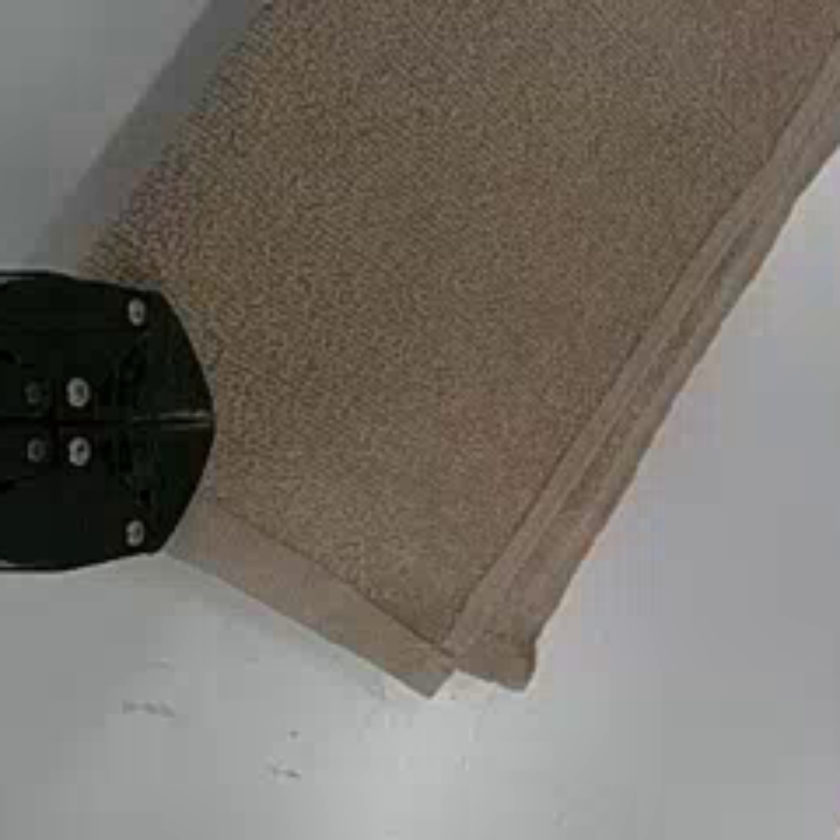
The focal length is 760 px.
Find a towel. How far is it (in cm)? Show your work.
Location: (467, 316)
Edge pixels: (210, 77), (692, 361)
Size in pixels = √((692 − 210)² + (361 − 77)²) = 559 px
Actual size ≈ 16.5 cm
Depth = focal length × actual size ÷ size in pixels = 760 × 16.5 ÷ 559 = 22.4 cm
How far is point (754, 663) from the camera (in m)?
0.309
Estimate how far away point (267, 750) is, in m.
0.235
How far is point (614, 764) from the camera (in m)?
0.292
